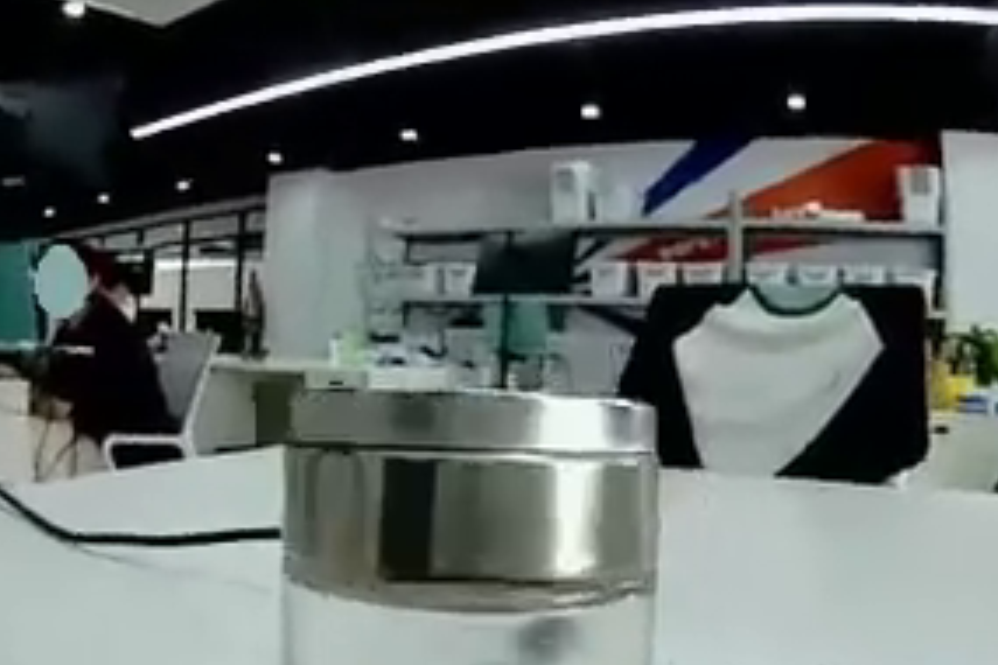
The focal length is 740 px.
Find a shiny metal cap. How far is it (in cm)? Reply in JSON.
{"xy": [411, 484], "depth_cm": 8.5}
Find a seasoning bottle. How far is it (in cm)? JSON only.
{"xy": [463, 530], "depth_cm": 8.4}
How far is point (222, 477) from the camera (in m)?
0.705
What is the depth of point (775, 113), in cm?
457.3
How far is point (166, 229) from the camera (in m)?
5.416
